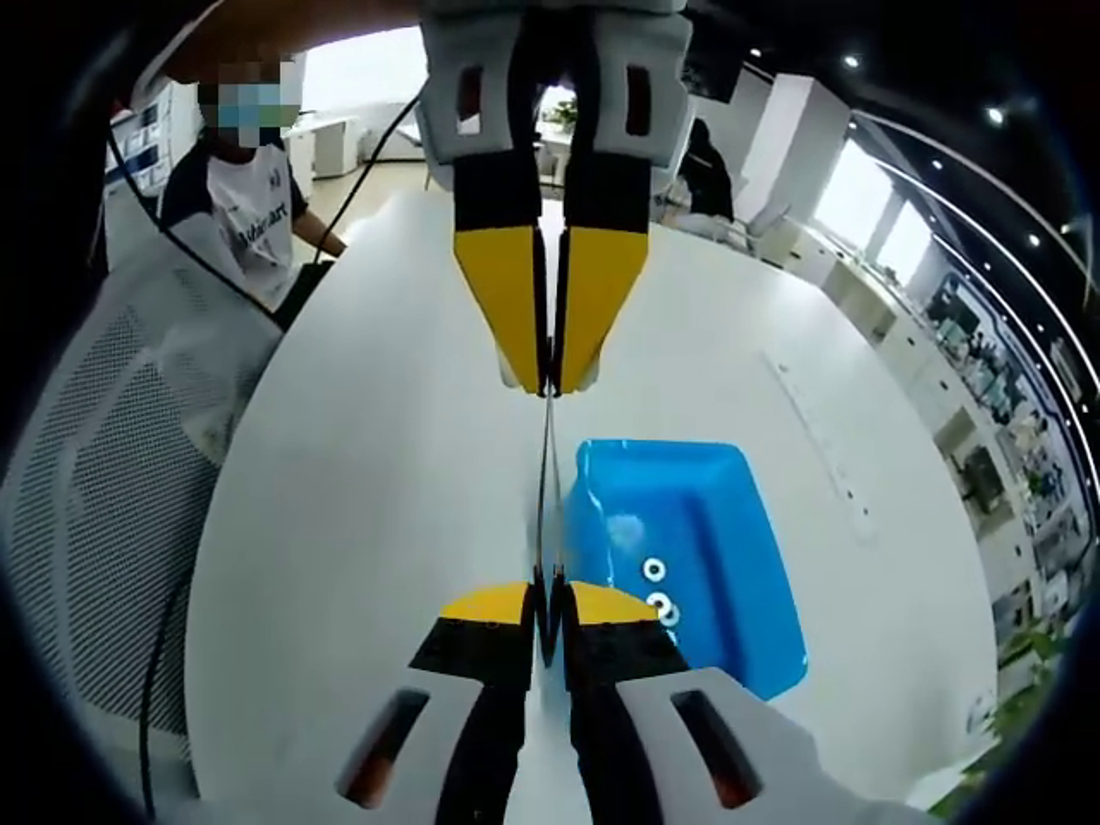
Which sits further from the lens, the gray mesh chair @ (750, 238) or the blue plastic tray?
gray mesh chair
